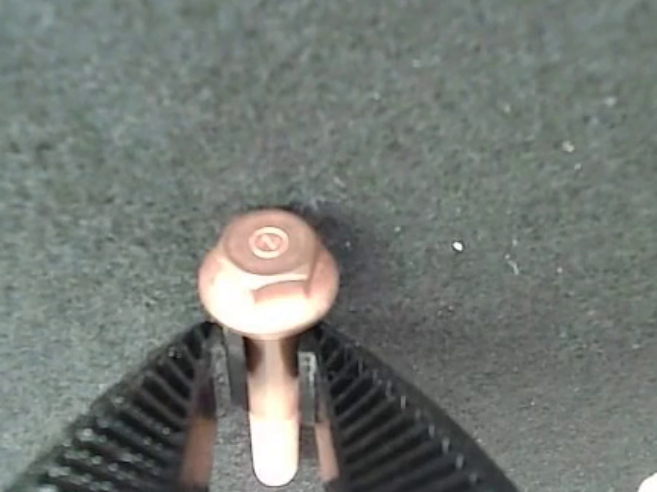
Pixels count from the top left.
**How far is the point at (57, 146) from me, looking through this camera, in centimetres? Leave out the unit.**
11

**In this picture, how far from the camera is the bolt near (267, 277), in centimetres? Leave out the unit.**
10

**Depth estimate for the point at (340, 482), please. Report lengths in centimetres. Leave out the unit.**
9

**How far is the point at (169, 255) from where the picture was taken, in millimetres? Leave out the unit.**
125

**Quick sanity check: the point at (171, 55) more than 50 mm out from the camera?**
yes

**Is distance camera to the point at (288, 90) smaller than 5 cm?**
no

